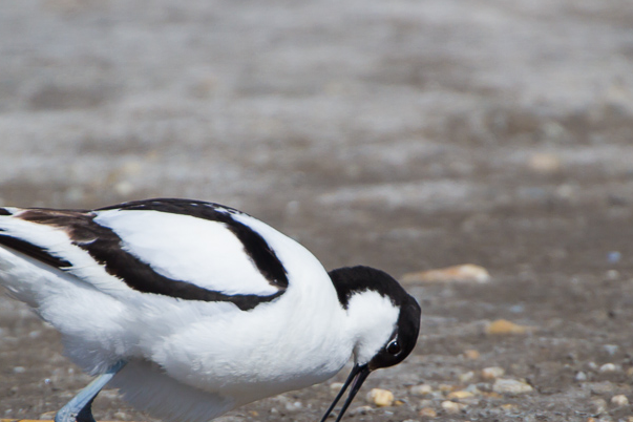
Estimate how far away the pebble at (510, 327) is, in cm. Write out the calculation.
Opposite edges: (485, 328), (529, 328)
Real size ~ 26.4 cm
Size in pixels = 529 - 485 = 44 px
Focal length ~ 2100 px
Depth = focal length * real size / size in pixels = 2100 * 26.4 / 44 = 1260.0 cm
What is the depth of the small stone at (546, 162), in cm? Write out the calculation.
Opposite edges: (527, 162), (560, 162)
Real size ~ 29.4 cm
Size in pixels = 560 - 527 = 33 px
Depth = focal length * real size / size in pixels = 2100 * 29.4 / 33 = 1870.9 cm
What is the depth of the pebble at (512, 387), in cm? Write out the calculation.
Opposite edges: (492, 385), (533, 389)
Real size ~ 21.3 cm
Size in pixels = sqrt((533 - 492)**2 + (389 - 385)**2) = 41 px
Depth = focal length * real size / size in pixels = 2100 * 21.3 / 41 = 1091.0 cm
